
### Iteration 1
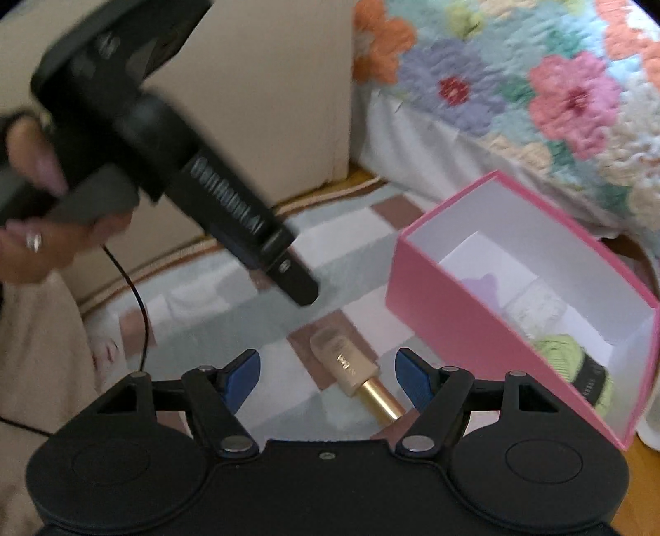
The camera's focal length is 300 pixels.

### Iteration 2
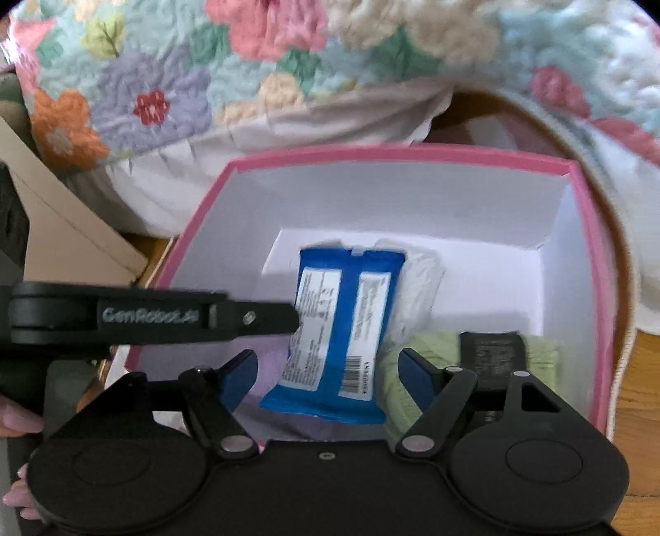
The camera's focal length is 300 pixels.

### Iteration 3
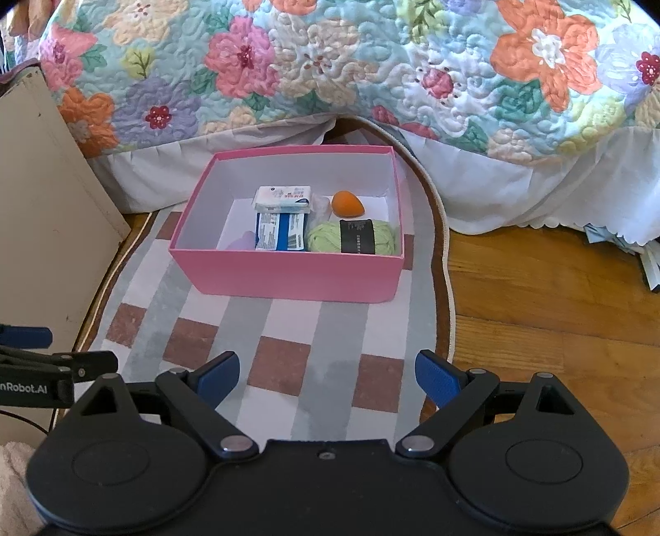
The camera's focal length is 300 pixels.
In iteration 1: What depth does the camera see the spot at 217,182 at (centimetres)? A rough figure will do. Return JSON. {"answer_cm": 10}
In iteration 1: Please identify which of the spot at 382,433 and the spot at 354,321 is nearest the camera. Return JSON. {"answer": "spot at 382,433"}
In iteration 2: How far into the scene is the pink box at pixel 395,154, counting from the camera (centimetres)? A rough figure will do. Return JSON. {"answer_cm": 19}
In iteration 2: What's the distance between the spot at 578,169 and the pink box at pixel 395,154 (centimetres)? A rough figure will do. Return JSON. {"answer_cm": 12}
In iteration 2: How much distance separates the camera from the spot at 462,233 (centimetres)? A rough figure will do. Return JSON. {"answer_cm": 24}
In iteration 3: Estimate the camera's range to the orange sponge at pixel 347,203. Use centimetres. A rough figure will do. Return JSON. {"answer_cm": 45}
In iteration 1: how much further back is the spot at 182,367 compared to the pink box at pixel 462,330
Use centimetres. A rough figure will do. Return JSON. {"answer_cm": 4}
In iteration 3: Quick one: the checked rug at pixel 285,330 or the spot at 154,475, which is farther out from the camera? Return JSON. {"answer": "checked rug at pixel 285,330"}
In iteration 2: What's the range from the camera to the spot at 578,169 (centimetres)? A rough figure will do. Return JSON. {"answer_cm": 13}
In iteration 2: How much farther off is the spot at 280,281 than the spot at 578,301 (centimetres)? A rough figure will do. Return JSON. {"answer_cm": 16}
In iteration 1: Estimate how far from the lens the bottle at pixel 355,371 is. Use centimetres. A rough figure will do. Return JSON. {"answer_cm": 25}
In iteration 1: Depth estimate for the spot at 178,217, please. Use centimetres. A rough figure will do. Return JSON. {"answer_cm": 35}
